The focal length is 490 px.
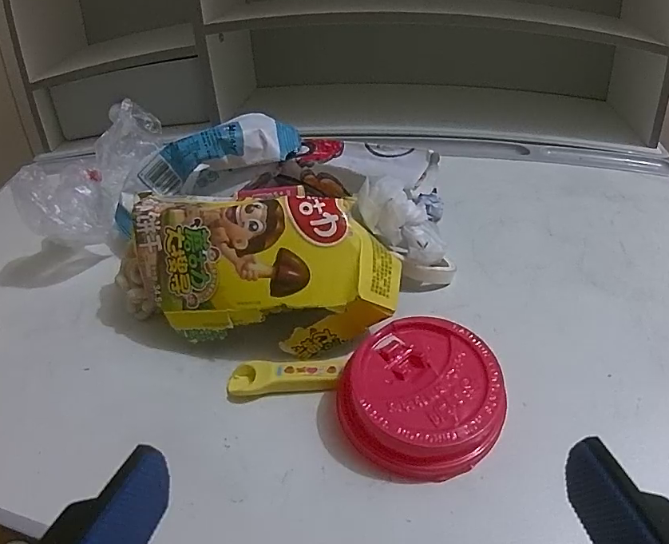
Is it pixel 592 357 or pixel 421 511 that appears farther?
pixel 592 357

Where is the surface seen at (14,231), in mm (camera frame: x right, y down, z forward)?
(-318, -47, 411)

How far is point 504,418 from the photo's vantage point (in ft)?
0.69

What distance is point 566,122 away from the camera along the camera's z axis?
49.4 cm

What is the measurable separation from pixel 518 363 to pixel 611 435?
6.4 cm

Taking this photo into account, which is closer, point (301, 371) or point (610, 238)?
point (301, 371)

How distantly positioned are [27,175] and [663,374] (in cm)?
46.3

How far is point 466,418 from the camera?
20.4 centimetres

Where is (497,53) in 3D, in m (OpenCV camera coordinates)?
(0.199, -0.279, 0.551)

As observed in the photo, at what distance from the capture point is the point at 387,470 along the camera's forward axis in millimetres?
207

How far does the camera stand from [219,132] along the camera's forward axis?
1.138ft

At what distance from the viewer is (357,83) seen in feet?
1.99

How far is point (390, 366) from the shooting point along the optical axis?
22.6 cm

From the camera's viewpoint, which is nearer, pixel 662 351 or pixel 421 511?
pixel 421 511

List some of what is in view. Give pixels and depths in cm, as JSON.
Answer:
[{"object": "small yellow scoop", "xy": [286, 377], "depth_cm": 24.3}, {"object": "yellow snack box", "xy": [263, 262], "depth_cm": 24.7}, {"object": "red plastic lid", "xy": [417, 401], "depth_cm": 21.2}]

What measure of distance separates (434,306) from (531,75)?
1.415ft

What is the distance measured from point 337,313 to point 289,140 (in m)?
0.17

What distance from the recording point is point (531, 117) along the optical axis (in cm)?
50.5
